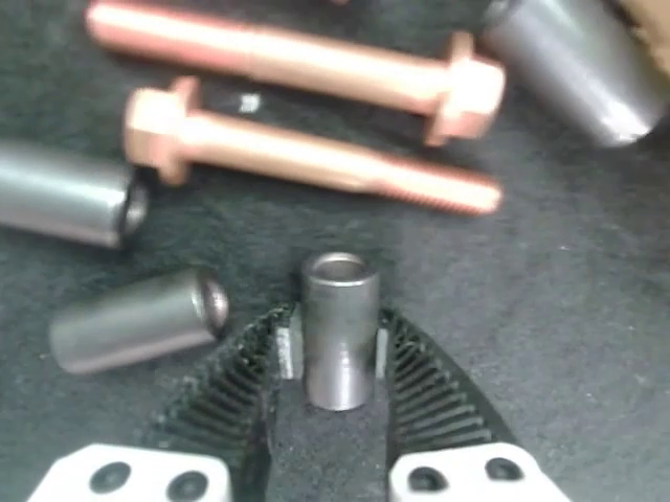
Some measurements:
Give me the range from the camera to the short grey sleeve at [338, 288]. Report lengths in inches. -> 4.4 inches.
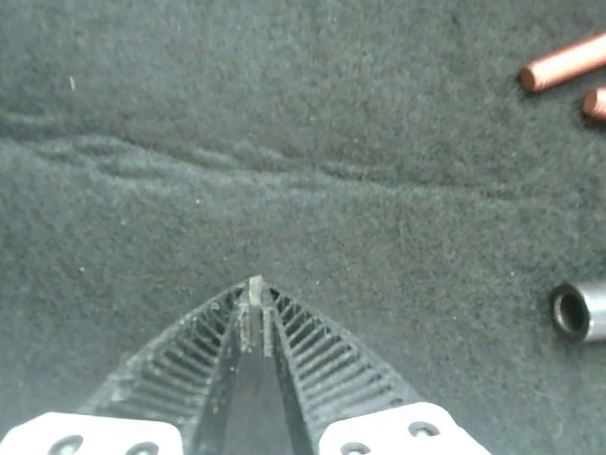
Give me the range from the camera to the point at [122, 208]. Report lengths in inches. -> 5.1 inches.
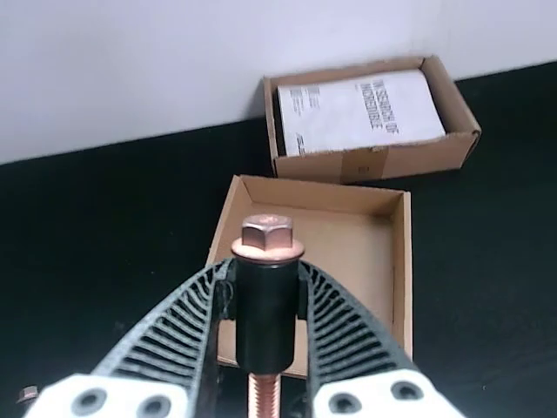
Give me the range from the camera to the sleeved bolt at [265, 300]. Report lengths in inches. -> 4.6 inches.
